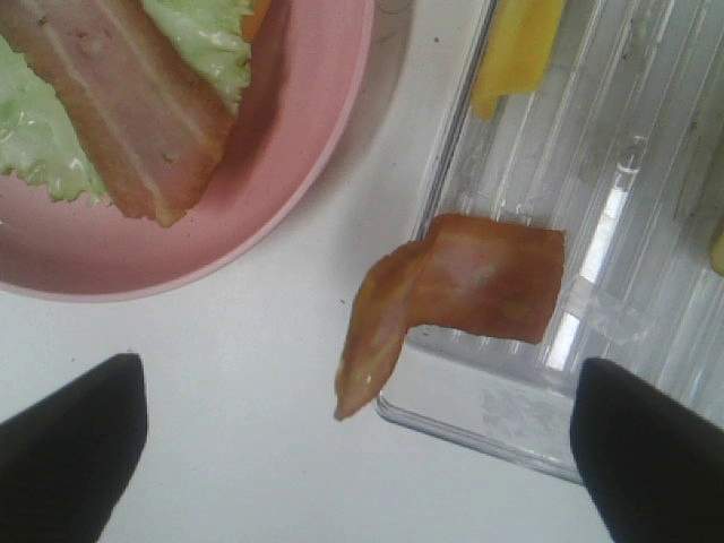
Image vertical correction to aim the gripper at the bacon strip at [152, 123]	up
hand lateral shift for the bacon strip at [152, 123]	left: 66 millimeters
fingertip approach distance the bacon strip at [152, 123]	87 millimeters
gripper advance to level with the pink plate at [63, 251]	100 millimeters
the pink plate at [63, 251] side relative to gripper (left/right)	left
